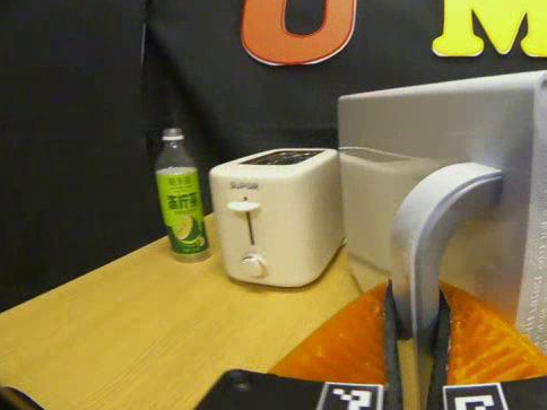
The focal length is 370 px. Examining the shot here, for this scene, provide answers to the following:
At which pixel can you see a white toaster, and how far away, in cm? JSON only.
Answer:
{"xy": [275, 216], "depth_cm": 39.6}

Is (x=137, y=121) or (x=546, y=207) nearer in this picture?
(x=546, y=207)

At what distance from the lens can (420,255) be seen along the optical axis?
11.0 cm

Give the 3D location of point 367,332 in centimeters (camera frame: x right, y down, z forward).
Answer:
(2.6, 4.8, 11.0)

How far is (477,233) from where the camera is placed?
12.1 cm

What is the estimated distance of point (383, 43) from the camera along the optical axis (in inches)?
25.99

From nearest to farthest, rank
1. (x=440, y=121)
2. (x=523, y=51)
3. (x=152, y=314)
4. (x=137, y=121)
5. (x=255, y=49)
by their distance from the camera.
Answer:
(x=440, y=121)
(x=152, y=314)
(x=523, y=51)
(x=255, y=49)
(x=137, y=121)

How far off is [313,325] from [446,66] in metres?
0.62

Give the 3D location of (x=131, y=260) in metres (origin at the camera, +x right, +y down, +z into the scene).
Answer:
(-0.221, 0.100, 0.514)

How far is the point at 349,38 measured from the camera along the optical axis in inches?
26.91

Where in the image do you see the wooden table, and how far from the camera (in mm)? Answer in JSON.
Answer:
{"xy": [158, 340], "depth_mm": 327}

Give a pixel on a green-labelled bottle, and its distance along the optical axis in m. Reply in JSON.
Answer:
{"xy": [182, 194], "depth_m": 0.481}

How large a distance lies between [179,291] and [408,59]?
64.4 centimetres

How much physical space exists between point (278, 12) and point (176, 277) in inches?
25.75

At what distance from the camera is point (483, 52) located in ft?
1.92

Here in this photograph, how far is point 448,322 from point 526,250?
0.04 meters

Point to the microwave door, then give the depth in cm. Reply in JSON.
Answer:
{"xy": [520, 175], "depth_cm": 9.4}

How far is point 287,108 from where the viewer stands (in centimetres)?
76.7

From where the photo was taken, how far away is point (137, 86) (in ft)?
2.73

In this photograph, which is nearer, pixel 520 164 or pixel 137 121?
pixel 520 164

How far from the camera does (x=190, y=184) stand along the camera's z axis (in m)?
0.48
